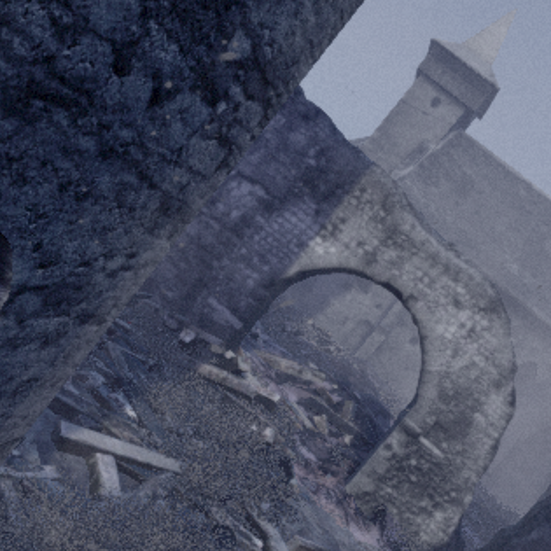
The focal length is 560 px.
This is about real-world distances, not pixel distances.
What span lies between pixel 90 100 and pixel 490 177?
3005 cm

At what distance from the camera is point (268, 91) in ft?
10.8

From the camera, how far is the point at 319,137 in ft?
29.9

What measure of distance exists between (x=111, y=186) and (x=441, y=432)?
6838 millimetres

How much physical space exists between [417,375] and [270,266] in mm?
19047

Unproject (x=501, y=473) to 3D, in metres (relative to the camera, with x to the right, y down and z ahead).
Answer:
(7.72, 6.76, 18.07)

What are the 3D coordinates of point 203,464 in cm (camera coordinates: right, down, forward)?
(-68, 186, 549)

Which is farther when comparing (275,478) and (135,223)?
(275,478)

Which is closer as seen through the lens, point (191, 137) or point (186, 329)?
point (191, 137)

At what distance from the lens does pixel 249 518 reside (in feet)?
18.4

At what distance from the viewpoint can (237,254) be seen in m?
9.21

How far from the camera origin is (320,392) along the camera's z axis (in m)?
11.8

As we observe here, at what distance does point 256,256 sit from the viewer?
9.12 metres

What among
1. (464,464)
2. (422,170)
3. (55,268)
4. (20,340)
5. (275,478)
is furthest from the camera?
(422,170)

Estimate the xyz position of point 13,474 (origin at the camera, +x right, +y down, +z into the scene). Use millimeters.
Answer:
(-1763, 1369, 3945)

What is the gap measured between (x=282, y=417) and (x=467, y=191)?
74.3 feet

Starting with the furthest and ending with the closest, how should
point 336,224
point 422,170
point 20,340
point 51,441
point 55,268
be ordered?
point 422,170, point 336,224, point 51,441, point 20,340, point 55,268

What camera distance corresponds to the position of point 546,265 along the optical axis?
26.8 metres

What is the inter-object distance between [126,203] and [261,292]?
6.21m

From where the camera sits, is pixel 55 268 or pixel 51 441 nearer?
pixel 55 268

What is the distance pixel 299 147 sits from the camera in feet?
30.1

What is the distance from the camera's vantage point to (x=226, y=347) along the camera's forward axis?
362 inches

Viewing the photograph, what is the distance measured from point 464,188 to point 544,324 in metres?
8.03
